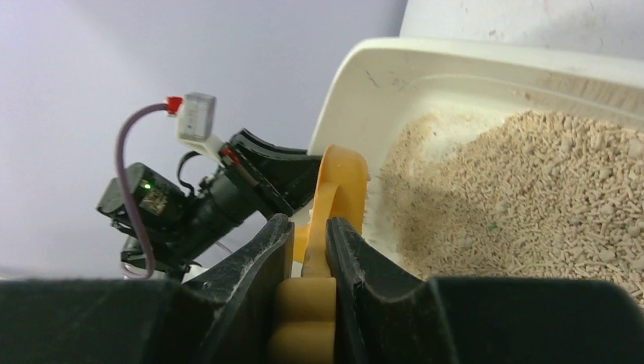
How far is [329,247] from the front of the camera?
12.0 centimetres

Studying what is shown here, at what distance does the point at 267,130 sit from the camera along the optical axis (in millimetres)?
789

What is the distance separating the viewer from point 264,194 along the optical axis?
0.353 metres

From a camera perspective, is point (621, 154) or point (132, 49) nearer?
point (621, 154)

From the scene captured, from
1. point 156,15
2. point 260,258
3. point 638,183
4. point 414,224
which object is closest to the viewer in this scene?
point 260,258

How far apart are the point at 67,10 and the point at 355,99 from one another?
2.432 feet

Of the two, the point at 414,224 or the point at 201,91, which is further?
the point at 201,91

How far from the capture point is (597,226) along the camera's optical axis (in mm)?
195

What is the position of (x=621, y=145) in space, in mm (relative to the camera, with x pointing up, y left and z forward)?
(21, -170, 192)

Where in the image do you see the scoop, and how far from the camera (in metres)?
(340, 184), 0.202 metres

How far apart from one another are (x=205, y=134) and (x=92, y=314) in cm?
31.4

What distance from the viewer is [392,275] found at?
82 mm

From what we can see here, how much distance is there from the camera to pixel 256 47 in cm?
75.9

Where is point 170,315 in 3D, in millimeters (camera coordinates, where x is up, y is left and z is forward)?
(-15, 17, 38)

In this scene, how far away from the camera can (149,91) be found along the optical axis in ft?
2.457

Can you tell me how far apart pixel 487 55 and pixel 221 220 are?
0.286 meters

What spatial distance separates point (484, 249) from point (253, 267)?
21.9cm

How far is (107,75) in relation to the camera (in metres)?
0.735
